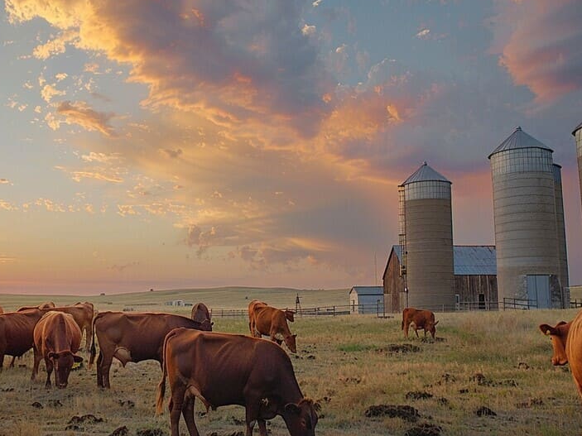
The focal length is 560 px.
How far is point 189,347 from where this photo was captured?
29.5 feet

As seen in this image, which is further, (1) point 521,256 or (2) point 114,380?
(1) point 521,256

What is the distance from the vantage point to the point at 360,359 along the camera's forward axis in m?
20.0

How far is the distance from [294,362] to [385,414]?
774 cm

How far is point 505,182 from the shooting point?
1750 inches

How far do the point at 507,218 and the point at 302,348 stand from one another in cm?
2625

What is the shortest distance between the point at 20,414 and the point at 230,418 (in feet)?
14.1

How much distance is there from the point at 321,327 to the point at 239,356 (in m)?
26.8

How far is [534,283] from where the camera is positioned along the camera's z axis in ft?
138

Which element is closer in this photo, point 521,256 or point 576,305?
point 521,256

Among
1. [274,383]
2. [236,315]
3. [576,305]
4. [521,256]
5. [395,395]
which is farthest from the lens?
[236,315]

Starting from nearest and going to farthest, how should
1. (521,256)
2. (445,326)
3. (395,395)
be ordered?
(395,395) < (445,326) < (521,256)

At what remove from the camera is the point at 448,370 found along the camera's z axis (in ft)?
56.6

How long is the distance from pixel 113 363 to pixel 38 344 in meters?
4.33

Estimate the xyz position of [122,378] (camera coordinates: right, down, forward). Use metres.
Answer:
(-4.87, 4.65, 16.08)

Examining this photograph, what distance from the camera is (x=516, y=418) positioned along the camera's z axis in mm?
11577

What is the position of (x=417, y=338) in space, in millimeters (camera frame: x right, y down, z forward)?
(5871, 5615, 26332)

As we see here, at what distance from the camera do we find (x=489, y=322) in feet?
94.8

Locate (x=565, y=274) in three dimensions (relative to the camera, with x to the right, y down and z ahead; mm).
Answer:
(23409, 4793, 48723)

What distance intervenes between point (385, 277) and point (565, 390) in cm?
4788

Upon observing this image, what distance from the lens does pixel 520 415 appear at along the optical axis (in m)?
11.8

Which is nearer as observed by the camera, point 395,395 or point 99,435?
point 99,435

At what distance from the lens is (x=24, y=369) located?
56.5ft
